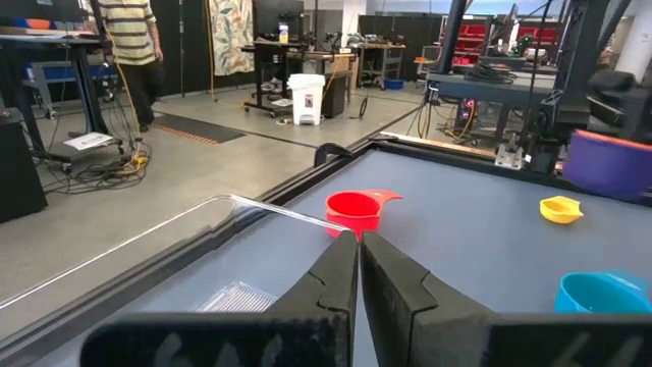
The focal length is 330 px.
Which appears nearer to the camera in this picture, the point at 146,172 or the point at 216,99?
the point at 146,172

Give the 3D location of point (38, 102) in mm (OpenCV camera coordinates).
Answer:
(-3125, -904, 3506)

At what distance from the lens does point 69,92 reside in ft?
11.716

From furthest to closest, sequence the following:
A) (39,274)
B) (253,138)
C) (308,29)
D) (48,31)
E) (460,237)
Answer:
(308,29) > (253,138) > (48,31) > (39,274) > (460,237)

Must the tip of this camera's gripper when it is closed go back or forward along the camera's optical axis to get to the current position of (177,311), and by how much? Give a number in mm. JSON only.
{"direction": "forward", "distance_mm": 205}

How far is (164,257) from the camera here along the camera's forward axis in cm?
35.9

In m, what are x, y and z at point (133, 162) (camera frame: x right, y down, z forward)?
(-1.659, -0.204, 2.788)

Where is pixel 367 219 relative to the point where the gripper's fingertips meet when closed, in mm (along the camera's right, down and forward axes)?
(39, 23, 313)

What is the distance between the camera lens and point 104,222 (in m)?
1.967

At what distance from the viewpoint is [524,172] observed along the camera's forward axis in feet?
2.214

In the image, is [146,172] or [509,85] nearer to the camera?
[509,85]

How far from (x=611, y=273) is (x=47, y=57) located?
12.307 feet

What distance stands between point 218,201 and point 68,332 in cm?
16.4

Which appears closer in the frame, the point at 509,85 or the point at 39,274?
the point at 509,85

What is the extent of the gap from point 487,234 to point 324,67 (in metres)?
4.449

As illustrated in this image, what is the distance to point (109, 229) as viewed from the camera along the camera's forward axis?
6.238 feet

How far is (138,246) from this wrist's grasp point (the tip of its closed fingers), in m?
0.264

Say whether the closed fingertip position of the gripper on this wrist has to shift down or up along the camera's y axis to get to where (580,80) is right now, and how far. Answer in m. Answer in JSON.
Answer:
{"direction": "up", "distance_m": 0.213}

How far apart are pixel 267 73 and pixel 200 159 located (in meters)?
2.748

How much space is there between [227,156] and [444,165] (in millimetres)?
2645

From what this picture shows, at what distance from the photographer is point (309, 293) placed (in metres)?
0.065

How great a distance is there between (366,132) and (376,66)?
243.9cm

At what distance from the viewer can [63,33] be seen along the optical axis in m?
2.673

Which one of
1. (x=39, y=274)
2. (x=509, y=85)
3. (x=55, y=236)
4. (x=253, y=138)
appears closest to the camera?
(x=509, y=85)

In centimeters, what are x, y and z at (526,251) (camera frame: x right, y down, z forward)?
(26.9, 8.8, 44.6)

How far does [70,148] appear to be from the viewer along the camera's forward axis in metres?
2.869

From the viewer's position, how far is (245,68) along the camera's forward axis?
5.459m
